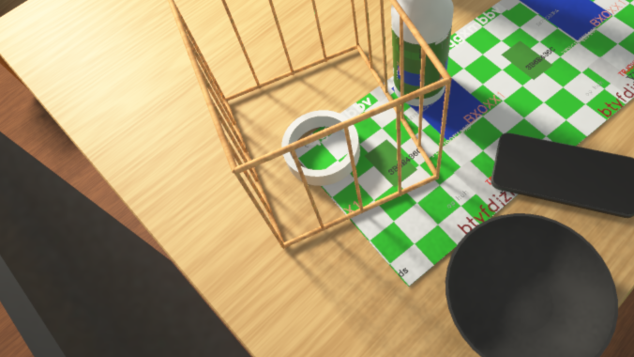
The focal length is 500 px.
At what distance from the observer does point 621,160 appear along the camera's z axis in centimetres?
54.1

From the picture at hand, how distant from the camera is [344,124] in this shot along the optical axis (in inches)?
16.18

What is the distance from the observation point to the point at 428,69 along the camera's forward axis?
564 mm

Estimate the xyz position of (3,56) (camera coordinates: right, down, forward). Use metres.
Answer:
(-0.466, -0.182, 0.784)

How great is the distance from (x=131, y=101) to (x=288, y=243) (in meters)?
0.318

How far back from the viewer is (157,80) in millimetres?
717

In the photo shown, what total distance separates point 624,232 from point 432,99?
0.871 feet

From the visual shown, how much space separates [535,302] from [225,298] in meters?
0.327

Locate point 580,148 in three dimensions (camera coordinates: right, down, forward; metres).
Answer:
(0.306, -0.034, 0.556)

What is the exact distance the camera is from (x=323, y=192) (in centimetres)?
59.5

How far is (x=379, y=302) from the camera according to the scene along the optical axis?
0.525 m

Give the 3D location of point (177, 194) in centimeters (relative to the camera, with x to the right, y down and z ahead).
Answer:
(-16.9, 1.9, 62.6)

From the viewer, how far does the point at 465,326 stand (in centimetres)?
47.5

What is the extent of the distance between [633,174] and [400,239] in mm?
272

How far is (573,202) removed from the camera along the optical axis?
0.528 m

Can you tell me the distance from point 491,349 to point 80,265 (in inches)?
21.40

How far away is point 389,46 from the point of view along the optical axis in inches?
26.88
